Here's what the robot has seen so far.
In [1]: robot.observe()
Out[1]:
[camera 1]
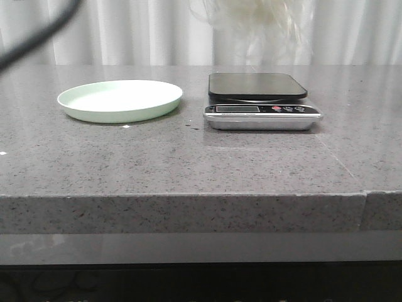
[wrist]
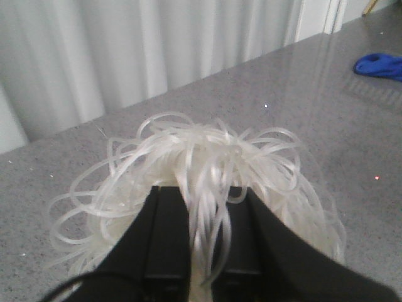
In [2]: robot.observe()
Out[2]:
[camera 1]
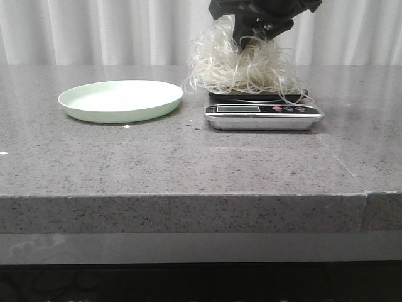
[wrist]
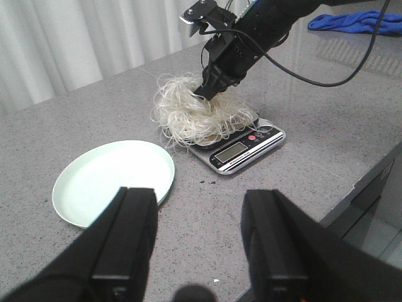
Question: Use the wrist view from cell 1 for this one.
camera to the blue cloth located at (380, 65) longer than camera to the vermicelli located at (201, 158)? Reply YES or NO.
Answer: YES

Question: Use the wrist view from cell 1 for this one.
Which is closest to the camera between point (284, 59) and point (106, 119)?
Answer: Point (106, 119)

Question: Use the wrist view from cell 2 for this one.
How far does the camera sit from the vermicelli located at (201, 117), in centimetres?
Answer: 50.3 cm

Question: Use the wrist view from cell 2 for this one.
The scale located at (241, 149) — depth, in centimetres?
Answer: 49.6 cm

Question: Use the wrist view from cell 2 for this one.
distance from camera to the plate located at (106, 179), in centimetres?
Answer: 49.3 cm

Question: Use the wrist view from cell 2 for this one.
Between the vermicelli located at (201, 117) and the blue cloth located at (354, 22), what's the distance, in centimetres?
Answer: 69.9 cm

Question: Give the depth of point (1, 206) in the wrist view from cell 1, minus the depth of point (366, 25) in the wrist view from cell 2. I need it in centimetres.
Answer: -52.4 cm

